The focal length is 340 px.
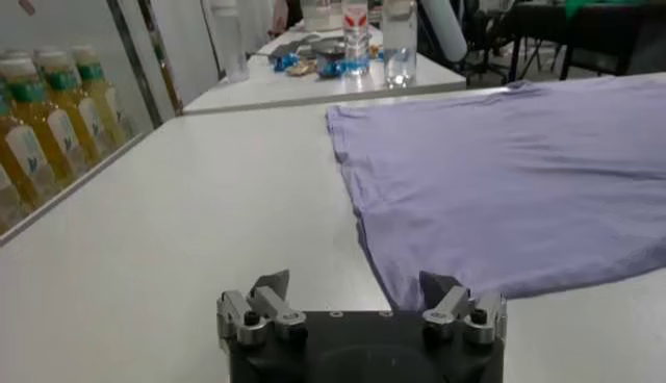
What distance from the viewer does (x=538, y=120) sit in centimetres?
46.4

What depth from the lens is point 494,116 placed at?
0.493 m

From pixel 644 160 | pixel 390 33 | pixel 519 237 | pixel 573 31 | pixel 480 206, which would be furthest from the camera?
pixel 573 31

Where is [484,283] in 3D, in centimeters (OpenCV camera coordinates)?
(10.1, 5.8, 22.8)

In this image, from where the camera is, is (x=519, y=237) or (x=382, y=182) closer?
(x=519, y=237)

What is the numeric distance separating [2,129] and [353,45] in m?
0.659

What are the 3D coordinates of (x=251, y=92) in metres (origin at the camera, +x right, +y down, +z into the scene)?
(-0.189, -0.241, 0.787)

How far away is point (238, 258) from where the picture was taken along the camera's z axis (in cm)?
27.7

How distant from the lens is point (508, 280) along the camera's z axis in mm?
227

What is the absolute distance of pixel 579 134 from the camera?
0.413 m

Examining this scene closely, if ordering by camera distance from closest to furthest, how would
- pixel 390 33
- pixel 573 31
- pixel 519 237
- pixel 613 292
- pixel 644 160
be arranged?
1. pixel 613 292
2. pixel 519 237
3. pixel 644 160
4. pixel 390 33
5. pixel 573 31

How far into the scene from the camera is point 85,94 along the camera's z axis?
2.060 ft

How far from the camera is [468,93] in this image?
2.002 ft

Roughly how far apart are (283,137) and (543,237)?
0.356 m

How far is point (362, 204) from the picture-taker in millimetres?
324

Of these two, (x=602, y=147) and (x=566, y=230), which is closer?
(x=566, y=230)

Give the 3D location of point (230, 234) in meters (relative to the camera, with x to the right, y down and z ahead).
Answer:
(-0.092, 0.034, 0.307)

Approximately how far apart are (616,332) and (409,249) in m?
0.129

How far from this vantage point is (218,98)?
0.769 metres

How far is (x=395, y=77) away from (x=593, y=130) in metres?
0.386

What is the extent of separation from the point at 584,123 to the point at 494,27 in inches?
125.57

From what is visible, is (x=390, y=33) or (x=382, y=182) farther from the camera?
(x=390, y=33)

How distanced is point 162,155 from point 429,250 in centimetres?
40.0
